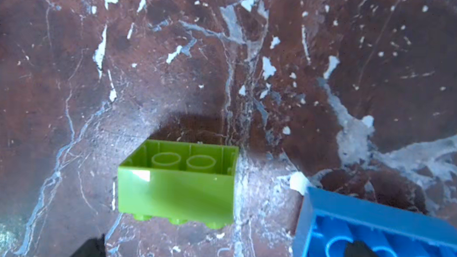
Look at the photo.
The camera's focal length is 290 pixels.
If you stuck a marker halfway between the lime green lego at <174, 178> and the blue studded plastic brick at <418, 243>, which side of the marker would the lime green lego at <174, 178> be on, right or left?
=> Left.
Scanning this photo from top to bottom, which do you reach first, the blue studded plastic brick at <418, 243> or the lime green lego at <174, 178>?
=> The lime green lego.
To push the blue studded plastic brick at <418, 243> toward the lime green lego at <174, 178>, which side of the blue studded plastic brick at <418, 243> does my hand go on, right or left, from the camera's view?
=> Right.
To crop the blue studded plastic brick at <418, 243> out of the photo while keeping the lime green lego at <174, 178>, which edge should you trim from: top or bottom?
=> Bottom.
